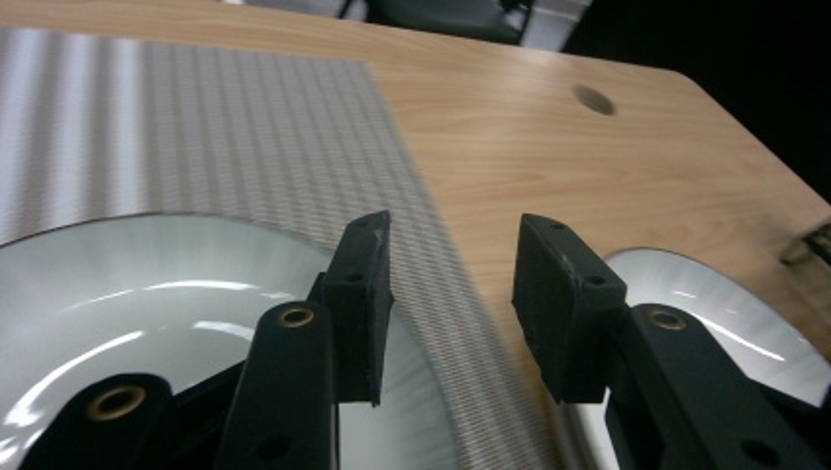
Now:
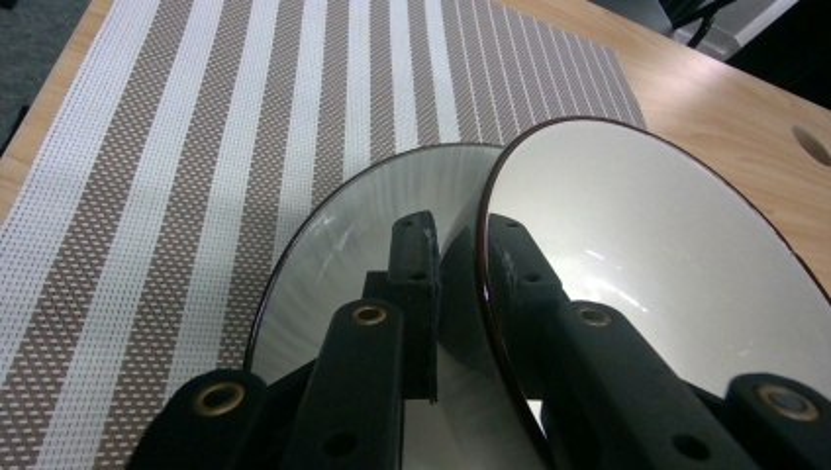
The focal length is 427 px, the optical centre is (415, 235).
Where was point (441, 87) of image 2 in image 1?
[122, 157]
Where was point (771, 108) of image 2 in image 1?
[551, 74]
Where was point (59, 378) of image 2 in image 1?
out of view
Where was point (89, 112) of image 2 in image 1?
out of view
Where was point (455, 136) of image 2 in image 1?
[134, 208]
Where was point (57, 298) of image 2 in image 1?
out of view
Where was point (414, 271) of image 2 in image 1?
on the gripper
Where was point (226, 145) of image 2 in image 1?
out of view
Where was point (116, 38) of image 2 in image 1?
out of view
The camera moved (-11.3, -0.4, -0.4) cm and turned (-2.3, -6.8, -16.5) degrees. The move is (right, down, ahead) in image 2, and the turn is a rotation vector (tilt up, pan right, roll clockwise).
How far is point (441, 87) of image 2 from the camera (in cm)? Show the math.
Match in image 1: (122, 157)
Lens distortion: small
Corrected for the turn = (122, 157) rotated by (2.3, 6.8, 16.5) degrees = (222, 76)
Parallax in x = 222 - 441 = -219 px
Pixels from centre = 222 - 415 = -193 px
Depth = (focal length · move right - pixels from centre · move ahead) / parallax = (427 · (-11.3) - (-193) · (-0.4)) / (-219) = (-4825.1 - 77.2) / (-219) = -4902.3 / (-219) = 22.4 cm
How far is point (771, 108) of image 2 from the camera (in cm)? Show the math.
Match in image 1: (551, 74)
Lens distortion: small
Corrected for the turn = (551, 74) rotated by (2.3, 6.8, 16.5) degrees = (658, 101)
Parallax in x = 658 - 771 = -113 px
Pixels from centre = 658 - 415 = 243 px
Depth = (focal length · move right - pixels from centre · move ahead) / parallax = (427 · (-11.3) - 243 · (-0.4)) / (-113) = (-4825.1 - (-97.2)) / (-113) = -4727.9 / (-113) = 41.8 cm
